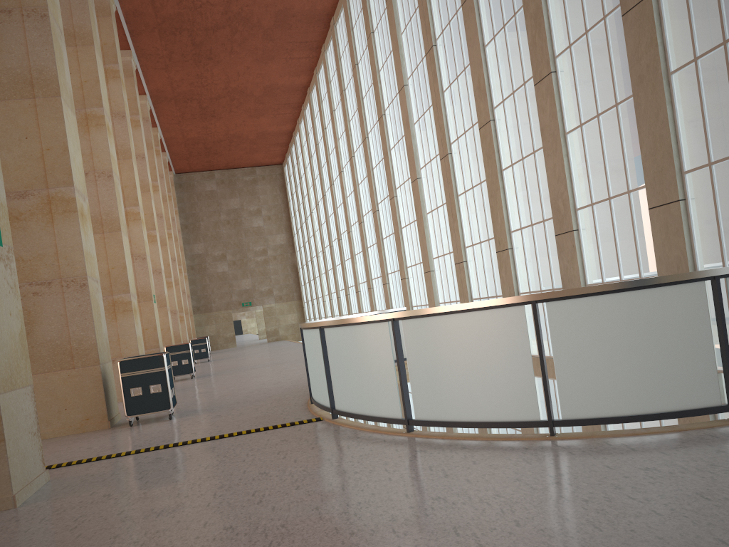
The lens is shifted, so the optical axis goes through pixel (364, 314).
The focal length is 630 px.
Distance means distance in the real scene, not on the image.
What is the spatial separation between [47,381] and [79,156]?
5566mm

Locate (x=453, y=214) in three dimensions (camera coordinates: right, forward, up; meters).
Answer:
(2.91, 20.49, 3.25)

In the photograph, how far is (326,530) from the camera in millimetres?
5511

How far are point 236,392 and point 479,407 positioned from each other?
1164 centimetres

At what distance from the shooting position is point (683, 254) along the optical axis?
10672 millimetres

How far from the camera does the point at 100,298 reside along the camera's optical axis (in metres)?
15.6

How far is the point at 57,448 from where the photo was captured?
12.5m

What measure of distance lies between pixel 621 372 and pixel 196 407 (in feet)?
37.7

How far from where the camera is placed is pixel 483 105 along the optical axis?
1730 centimetres

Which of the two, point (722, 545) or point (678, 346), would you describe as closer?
point (722, 545)

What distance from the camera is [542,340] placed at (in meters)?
7.69

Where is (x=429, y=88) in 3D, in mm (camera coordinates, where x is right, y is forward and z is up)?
(2216, 21430, 7689)

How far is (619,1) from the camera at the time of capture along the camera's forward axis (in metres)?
11.3

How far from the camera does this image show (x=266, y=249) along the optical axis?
204 feet

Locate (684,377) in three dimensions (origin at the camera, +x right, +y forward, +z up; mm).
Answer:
(3669, 7223, -714)

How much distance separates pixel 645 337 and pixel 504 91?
10.9 m

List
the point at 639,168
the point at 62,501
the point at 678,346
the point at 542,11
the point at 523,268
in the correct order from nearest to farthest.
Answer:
the point at 678,346 → the point at 62,501 → the point at 639,168 → the point at 542,11 → the point at 523,268

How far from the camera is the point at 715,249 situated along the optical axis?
33.4ft

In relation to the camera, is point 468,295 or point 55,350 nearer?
point 55,350

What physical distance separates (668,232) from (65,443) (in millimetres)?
12364

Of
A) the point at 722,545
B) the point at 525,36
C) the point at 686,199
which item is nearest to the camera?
the point at 722,545

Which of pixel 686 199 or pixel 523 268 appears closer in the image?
pixel 686 199

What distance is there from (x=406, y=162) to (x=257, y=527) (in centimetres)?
2083
